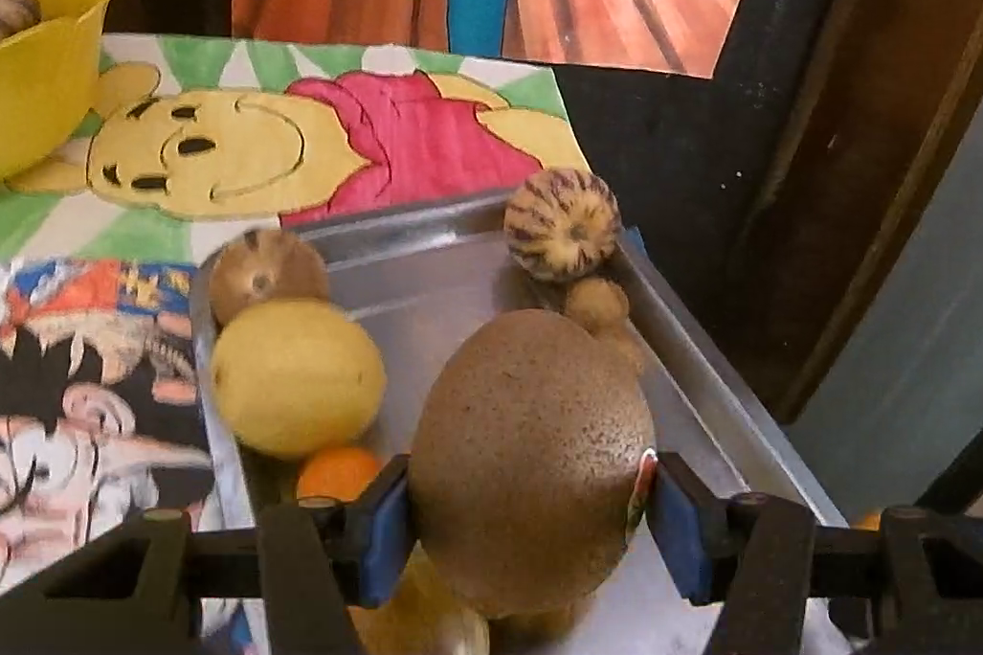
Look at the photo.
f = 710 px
What does the brown kiwi seen at [536, 435] measure across, in centimeters?
4.6

What's the depth to the small orange seen at [339, 473], in centimeters?
21.4

Before the grasp: does the striped fruit seen at [563, 214] fit within a 11 centimetres grip aperture? (yes/no)
yes

